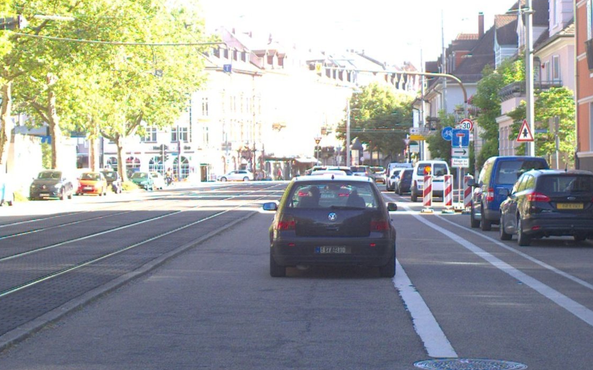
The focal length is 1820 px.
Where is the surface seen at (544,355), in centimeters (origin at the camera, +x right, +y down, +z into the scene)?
(199, 137, 1460)

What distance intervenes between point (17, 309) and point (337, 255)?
21.5 feet

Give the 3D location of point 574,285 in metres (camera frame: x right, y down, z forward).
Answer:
(3.59, 1.30, 23.48)

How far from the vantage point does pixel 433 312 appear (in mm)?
18706

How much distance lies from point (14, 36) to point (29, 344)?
6038 centimetres

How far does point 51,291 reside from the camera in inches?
792

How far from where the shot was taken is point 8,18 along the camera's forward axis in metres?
69.5

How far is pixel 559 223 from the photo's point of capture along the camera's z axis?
34272 millimetres

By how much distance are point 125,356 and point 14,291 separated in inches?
238

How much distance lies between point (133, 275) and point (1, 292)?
3779 millimetres

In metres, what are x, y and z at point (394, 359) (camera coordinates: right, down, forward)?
(0.77, 1.36, 14.27)

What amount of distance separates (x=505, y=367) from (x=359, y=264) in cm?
984

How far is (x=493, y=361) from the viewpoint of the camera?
14.2 m

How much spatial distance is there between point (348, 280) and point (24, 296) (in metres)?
6.02

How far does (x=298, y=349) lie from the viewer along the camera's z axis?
590 inches

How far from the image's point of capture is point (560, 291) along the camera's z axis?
22.3m

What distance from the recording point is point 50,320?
16815 millimetres

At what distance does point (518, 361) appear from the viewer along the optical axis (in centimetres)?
1417
